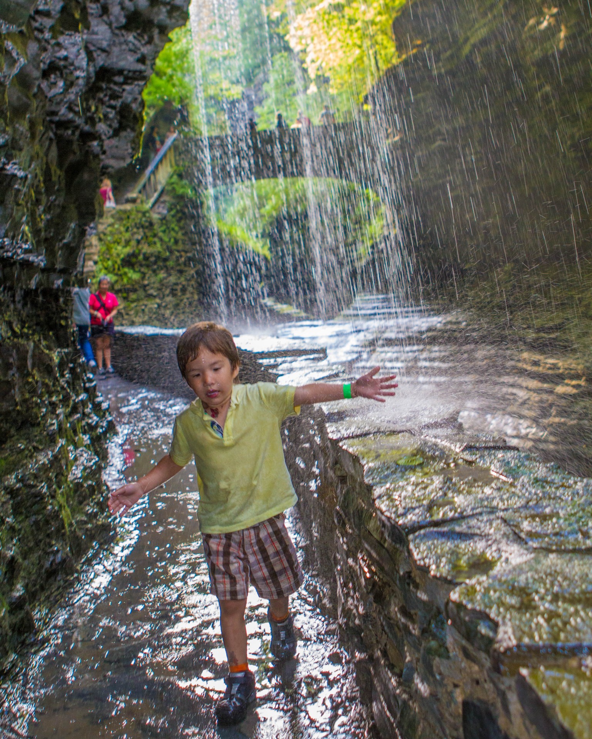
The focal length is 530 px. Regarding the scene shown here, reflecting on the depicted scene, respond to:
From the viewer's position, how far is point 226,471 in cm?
204

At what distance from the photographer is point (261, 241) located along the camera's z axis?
62.6 ft

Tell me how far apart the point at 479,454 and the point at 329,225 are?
1593 cm

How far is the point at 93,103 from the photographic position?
4719mm

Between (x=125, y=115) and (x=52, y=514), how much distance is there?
4186 millimetres

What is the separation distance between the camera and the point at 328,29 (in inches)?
441

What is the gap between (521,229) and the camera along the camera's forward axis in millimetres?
7055

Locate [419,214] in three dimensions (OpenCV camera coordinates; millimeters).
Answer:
(2334, -2948, 10070)

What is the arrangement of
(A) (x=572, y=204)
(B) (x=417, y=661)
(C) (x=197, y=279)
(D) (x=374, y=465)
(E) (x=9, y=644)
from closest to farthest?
(B) (x=417, y=661)
(D) (x=374, y=465)
(E) (x=9, y=644)
(A) (x=572, y=204)
(C) (x=197, y=279)

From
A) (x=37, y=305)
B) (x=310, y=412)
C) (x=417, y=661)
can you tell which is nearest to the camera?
(x=417, y=661)

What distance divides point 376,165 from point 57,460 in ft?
33.2

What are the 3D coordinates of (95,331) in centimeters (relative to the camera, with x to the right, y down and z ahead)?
(-322, -60, 855)

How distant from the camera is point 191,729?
192 centimetres

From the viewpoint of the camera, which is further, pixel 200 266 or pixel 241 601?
pixel 200 266

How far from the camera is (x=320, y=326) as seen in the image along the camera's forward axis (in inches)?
320

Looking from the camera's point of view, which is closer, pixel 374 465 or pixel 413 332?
pixel 374 465

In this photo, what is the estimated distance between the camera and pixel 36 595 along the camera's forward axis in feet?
9.07

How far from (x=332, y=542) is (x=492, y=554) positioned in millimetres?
1424

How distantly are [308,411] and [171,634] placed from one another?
4.83ft

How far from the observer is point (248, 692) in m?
1.96

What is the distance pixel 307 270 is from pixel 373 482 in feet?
54.9

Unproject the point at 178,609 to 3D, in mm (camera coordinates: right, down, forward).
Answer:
(-603, 1230, 2723)

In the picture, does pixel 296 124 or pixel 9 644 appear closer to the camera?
pixel 9 644
